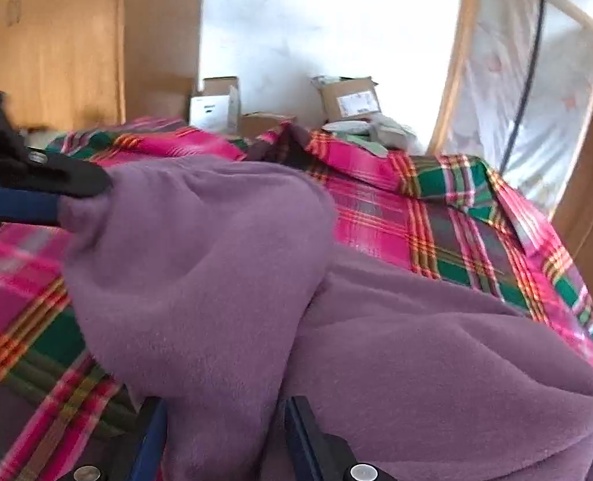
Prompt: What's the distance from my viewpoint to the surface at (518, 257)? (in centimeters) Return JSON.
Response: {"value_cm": 40.1}

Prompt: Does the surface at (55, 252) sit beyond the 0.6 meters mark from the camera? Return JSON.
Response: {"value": false}

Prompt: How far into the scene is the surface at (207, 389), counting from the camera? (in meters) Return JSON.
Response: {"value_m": 0.106}

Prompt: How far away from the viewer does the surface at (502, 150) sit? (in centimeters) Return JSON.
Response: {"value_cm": 152.6}

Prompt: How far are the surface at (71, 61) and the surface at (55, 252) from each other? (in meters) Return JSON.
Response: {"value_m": 0.904}

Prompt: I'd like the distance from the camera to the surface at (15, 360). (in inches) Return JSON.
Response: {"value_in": 6.3}

